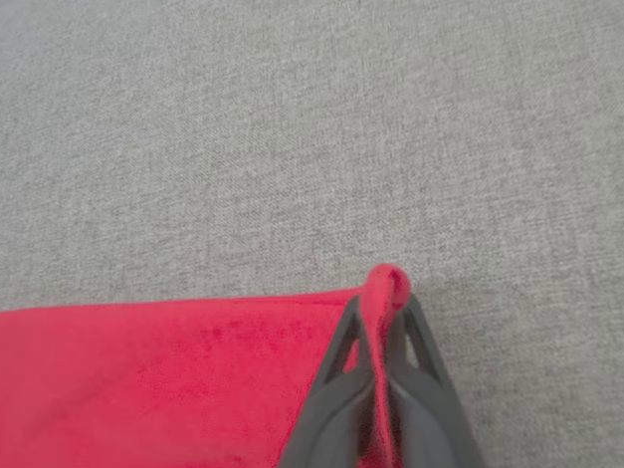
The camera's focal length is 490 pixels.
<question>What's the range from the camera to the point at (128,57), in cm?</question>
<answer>21.8</answer>
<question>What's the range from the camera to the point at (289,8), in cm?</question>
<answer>18.5</answer>
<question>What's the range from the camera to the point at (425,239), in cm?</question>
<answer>12.6</answer>
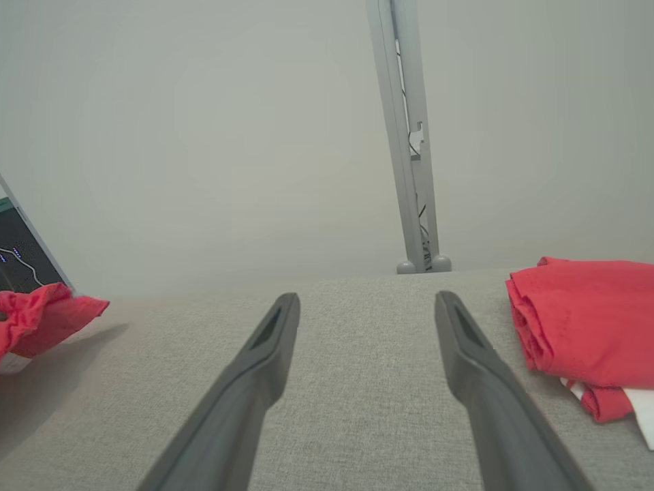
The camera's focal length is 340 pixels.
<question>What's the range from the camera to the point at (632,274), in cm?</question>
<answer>22.9</answer>
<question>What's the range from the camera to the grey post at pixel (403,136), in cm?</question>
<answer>60.2</answer>
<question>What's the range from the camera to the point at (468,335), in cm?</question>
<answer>8.3</answer>
